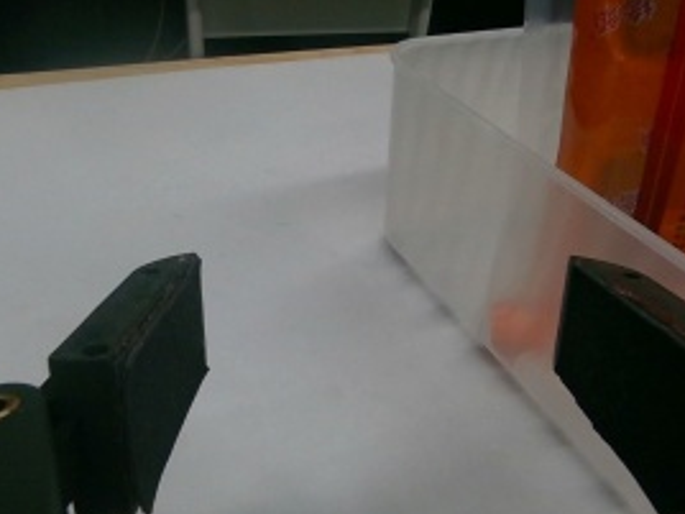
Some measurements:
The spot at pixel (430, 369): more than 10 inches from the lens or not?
No
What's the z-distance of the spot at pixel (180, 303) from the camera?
3.4 inches
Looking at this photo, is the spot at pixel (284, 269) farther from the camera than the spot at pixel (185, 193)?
No
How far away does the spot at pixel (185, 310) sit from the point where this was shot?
3.5 inches
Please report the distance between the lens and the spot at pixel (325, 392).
8.0 inches
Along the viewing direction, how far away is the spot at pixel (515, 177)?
7.1 inches
